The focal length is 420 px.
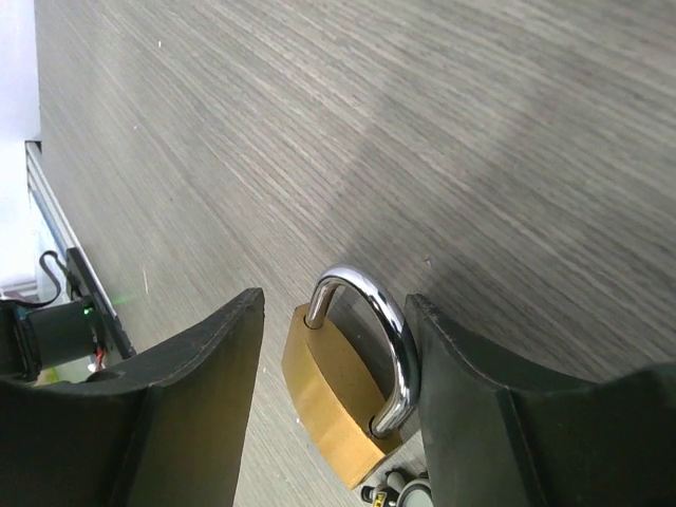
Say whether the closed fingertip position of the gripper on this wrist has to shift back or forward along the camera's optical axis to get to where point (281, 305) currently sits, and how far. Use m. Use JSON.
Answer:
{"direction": "forward", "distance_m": 0.064}

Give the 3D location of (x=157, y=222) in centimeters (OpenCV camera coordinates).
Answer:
(-13.4, -2.3, 30.5)

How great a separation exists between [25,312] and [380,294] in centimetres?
43.8

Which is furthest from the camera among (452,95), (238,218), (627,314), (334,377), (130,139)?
(130,139)

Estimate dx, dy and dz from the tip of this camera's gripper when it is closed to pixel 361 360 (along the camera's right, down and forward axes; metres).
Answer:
(0.012, 0.028, 0.028)

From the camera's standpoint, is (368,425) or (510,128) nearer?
(510,128)

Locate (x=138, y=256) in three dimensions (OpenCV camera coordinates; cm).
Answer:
(-16.9, 0.3, 34.7)

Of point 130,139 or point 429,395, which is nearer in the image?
point 429,395

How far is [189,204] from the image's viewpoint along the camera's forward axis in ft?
0.866

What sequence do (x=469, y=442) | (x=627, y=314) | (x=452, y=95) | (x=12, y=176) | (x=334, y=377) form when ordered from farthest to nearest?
(x=12, y=176), (x=334, y=377), (x=452, y=95), (x=627, y=314), (x=469, y=442)

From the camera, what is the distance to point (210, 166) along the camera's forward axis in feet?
0.777

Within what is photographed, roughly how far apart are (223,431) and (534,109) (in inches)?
4.57

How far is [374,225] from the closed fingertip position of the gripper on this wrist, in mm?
34

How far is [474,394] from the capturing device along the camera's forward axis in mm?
74

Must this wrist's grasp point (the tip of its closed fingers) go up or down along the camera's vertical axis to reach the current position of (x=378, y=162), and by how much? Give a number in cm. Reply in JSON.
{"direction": "up", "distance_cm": 5.1}

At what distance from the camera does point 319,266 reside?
186 mm

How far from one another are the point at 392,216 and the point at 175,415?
10.3cm

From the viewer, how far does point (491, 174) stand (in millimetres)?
123

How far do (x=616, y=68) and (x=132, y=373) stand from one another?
0.408 feet

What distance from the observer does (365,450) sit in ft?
0.470

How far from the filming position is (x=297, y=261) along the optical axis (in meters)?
0.197

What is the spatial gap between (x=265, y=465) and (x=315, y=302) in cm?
15.6

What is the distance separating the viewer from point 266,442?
25.2 cm

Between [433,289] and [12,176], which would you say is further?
[12,176]

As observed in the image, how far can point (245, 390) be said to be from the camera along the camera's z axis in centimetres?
12.1

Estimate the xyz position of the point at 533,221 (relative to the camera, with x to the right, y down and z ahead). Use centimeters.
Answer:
(5.5, -0.9, 11.7)

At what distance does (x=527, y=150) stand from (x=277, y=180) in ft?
0.379
